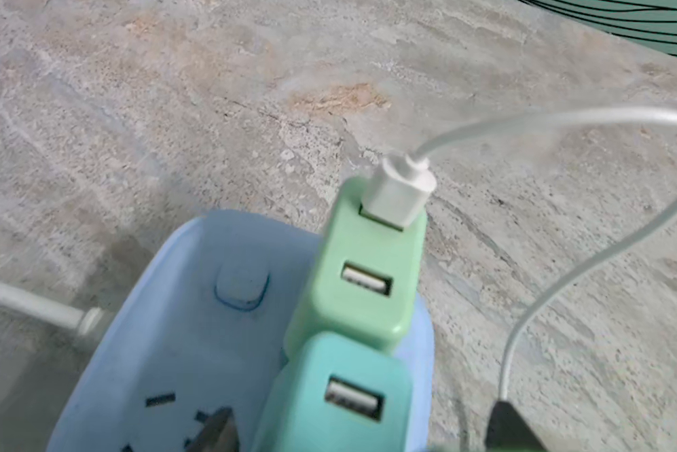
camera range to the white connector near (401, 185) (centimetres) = 11.2
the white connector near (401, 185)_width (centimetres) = 1.5
